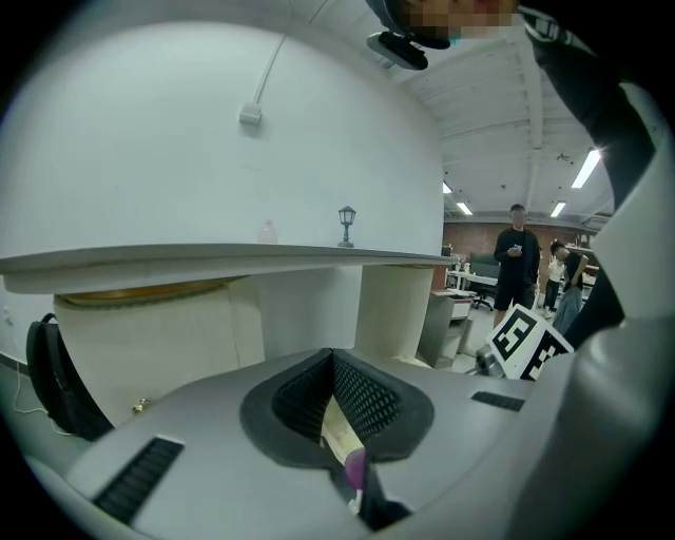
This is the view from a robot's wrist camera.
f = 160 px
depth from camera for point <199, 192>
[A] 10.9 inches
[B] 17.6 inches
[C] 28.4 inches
B
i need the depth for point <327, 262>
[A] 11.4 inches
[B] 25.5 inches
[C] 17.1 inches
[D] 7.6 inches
D
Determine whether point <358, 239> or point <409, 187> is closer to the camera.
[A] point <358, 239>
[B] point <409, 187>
A
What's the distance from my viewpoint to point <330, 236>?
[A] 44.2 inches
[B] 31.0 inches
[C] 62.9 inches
B
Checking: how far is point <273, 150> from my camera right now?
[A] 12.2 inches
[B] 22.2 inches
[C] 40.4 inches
B
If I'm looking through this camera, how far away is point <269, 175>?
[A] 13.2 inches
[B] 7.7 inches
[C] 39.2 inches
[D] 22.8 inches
D
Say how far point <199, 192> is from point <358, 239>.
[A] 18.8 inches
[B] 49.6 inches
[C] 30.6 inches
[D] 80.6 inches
C
